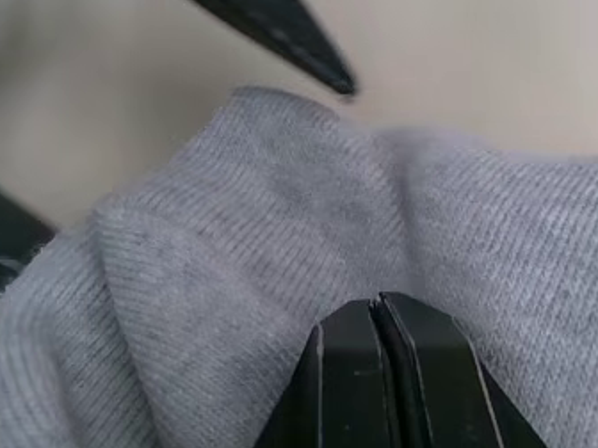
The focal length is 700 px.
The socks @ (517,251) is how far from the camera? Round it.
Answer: 0.09 m
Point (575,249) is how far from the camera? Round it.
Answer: 0.09 m
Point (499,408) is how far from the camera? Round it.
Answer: 0.07 m
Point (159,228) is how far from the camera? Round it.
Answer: 0.10 m
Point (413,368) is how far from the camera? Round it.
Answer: 0.07 m
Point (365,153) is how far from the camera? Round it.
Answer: 0.12 m
